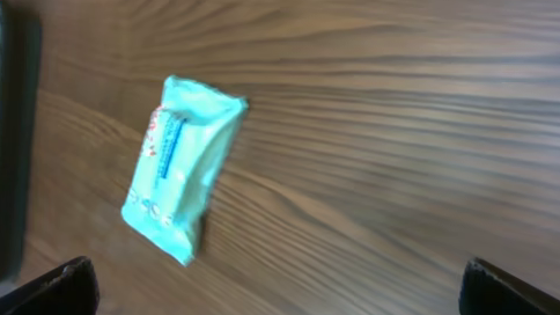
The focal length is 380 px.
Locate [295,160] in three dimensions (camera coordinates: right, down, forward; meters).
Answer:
(0.011, 0.002, 0.259)

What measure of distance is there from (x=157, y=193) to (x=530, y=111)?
0.246m

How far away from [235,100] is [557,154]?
19.7 cm

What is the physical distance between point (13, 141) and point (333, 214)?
38.1 cm

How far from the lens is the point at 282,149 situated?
0.264m

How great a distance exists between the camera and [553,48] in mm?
186

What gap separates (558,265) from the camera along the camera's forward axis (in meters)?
0.185

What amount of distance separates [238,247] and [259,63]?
0.137 m

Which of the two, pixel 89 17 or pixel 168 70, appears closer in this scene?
pixel 168 70

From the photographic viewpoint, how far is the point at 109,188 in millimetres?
360

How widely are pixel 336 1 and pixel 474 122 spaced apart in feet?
0.381

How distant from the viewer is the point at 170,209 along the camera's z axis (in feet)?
0.916

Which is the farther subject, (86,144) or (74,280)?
(86,144)

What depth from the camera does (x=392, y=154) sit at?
0.226 m

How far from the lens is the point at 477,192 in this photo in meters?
0.203

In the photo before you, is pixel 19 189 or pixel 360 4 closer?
pixel 360 4

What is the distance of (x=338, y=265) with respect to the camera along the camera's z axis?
243 millimetres

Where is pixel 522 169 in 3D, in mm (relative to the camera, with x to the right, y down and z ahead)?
(124, 6, 193)

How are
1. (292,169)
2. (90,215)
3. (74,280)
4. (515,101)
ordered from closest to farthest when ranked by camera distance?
(74,280) < (515,101) < (292,169) < (90,215)

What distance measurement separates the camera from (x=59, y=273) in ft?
0.271

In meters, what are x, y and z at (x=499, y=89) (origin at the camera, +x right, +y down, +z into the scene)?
(0.117, -0.036, 0.198)

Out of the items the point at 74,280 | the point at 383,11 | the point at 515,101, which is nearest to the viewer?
the point at 74,280

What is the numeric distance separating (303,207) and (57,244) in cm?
30.3
